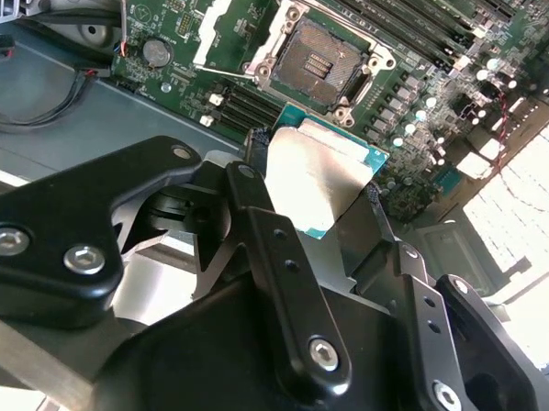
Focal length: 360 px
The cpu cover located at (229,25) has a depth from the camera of 0.264 m.
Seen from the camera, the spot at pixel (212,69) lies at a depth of 0.284 m.
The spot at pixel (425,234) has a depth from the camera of 0.301 m.
